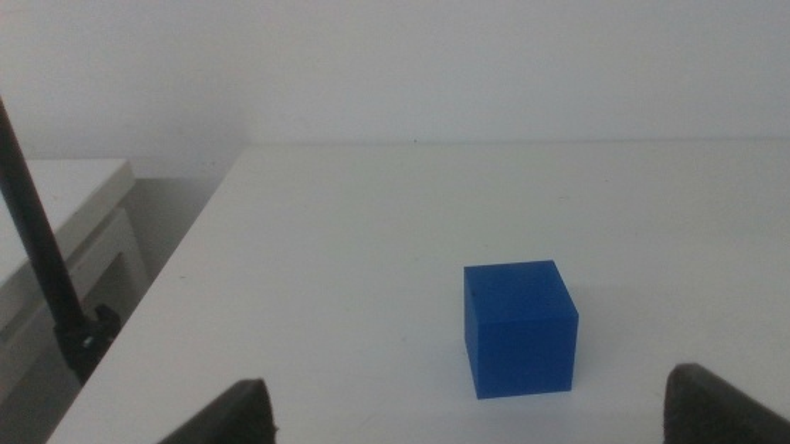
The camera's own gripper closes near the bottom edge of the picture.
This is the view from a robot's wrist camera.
Operator: In the left-right direction, how far is the dark pole at (43, 241) from the fingers?
Robot: 11.1 inches left.
Operator: How far laterally do the gripper fingers have to travel to be aligned with the blue cube at (519, 328)?
Robot: 1.1 inches right.
Operator: What depth would a depth sensor at the camera report for the blue cube at (519, 328)?
Robot: Approx. 12.2 inches.
Operator: Let me know the depth of the dark pole at (43, 241).
Robot: Approx. 17.2 inches.
